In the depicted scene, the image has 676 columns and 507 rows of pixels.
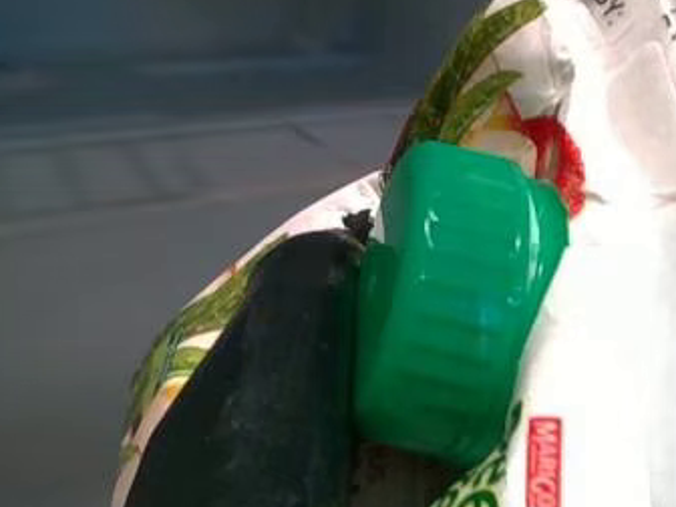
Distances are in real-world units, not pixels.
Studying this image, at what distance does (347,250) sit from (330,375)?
15mm

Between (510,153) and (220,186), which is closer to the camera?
(510,153)

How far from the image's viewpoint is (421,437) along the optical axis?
0.070 meters

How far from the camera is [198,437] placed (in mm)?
64

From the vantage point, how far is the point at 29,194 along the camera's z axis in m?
0.325

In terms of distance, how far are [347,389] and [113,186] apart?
283mm

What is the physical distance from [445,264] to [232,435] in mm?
22

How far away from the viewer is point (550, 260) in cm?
7.1

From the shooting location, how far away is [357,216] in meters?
0.089

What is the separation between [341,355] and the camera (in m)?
0.070

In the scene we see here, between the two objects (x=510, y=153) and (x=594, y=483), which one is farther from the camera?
(x=510, y=153)

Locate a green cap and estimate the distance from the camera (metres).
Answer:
(449, 296), 0.068 metres

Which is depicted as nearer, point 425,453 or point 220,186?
point 425,453

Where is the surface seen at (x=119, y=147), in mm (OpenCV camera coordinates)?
(-97, -47, 364)

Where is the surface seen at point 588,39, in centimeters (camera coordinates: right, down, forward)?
(2.6, -2.2, 8.2)

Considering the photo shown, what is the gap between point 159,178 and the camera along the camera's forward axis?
1.133ft

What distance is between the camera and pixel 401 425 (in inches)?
2.76

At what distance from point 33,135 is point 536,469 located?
346 mm
